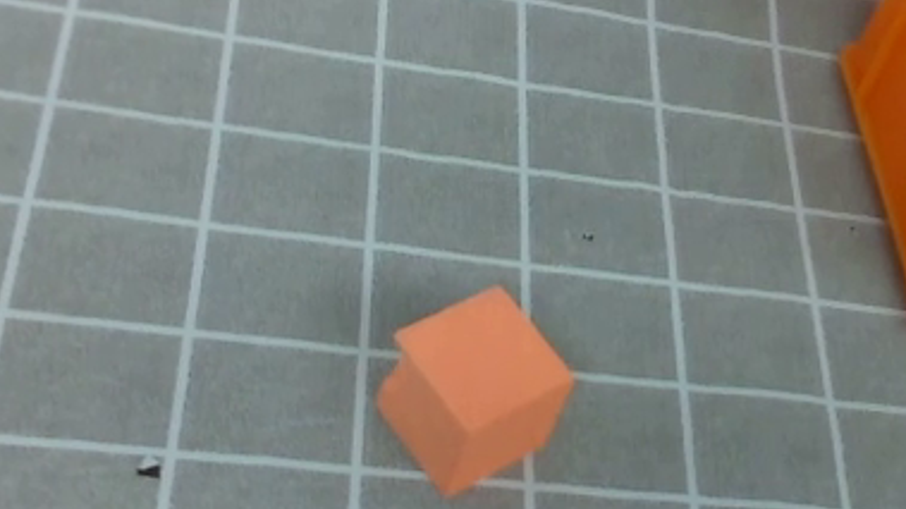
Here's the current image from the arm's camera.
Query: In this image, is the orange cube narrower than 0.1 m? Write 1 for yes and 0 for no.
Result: 1
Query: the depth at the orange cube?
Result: About 0.378 m.
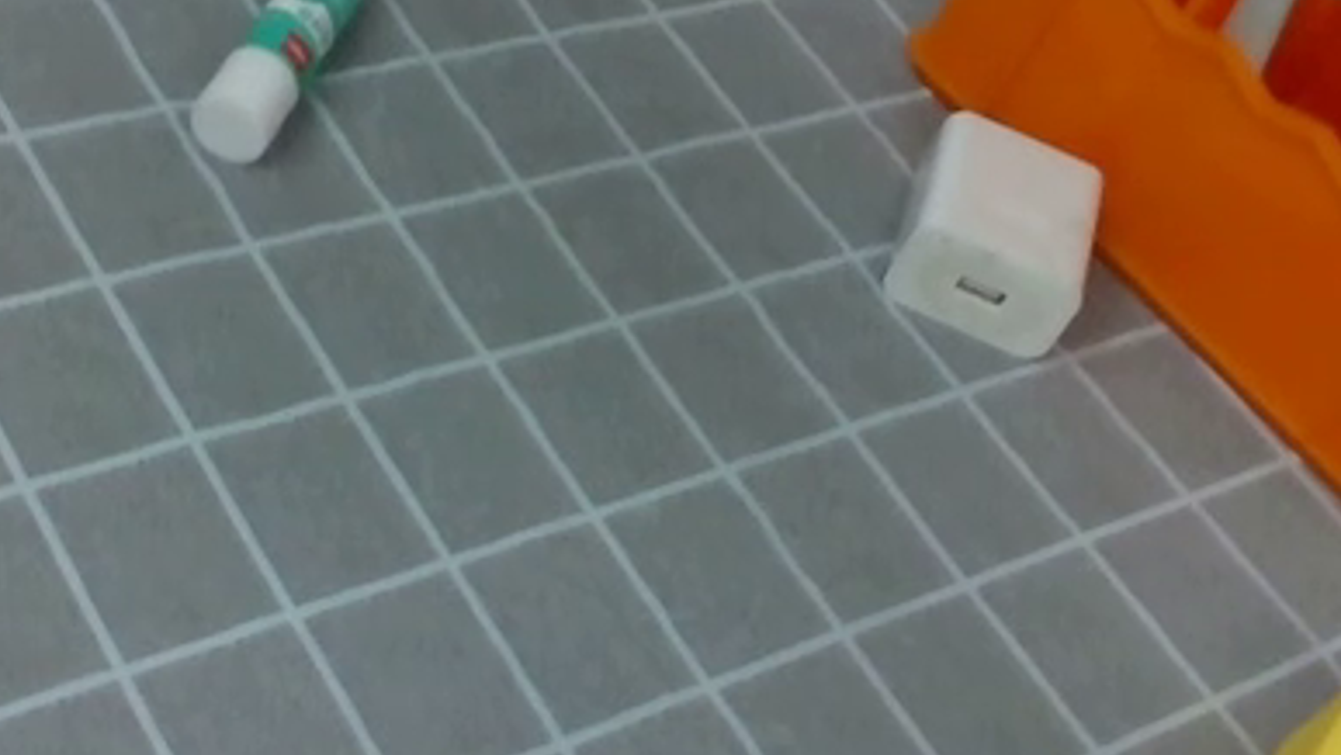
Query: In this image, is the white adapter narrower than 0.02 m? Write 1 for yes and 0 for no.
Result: 0
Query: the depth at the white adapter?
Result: About 0.546 m.
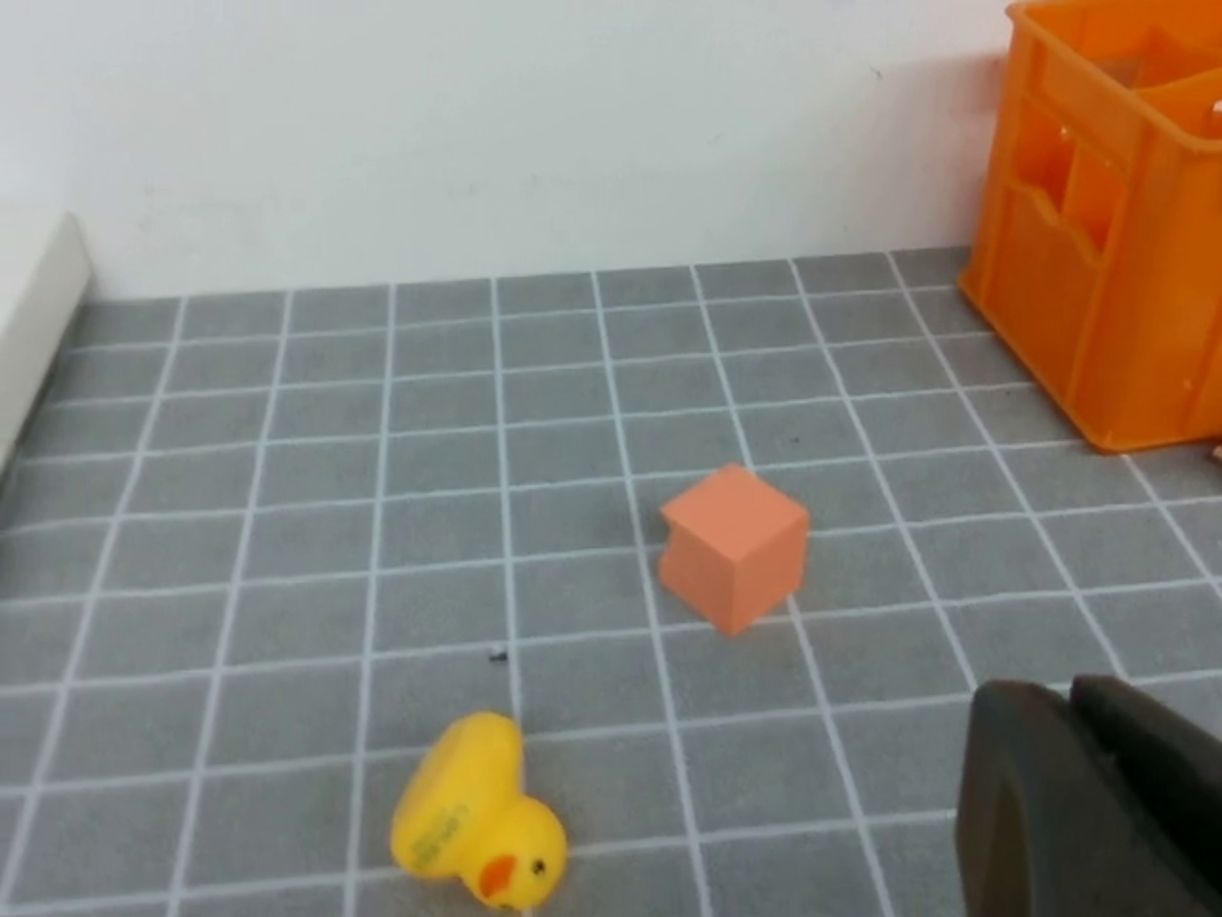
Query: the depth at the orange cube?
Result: About 0.373 m.
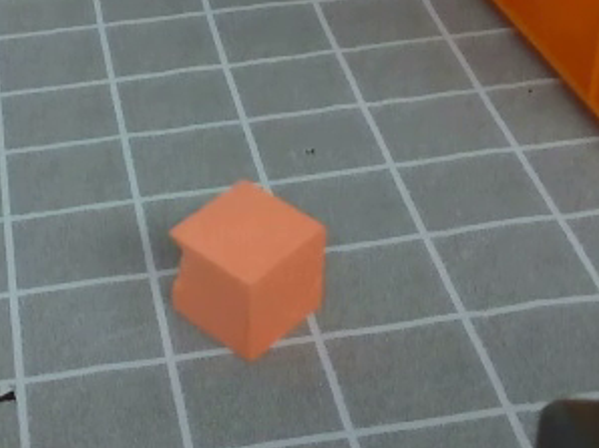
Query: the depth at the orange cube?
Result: About 0.370 m.
